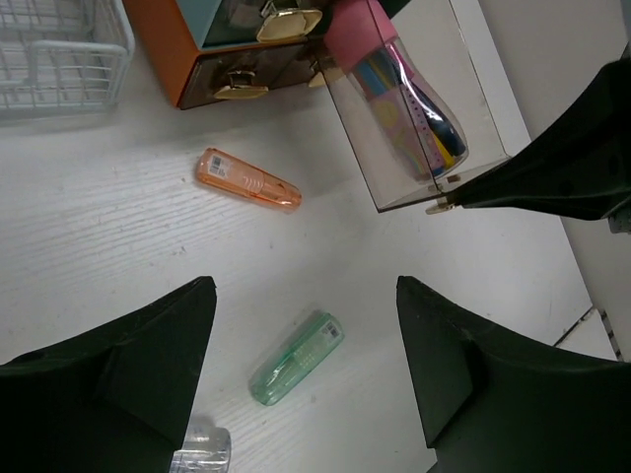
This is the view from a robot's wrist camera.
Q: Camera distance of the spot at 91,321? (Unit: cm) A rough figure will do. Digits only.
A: 24
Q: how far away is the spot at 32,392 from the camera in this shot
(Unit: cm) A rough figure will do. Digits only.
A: 6
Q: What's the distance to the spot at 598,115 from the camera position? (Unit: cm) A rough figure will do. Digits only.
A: 16
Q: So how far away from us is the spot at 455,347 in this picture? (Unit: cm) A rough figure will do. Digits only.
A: 9
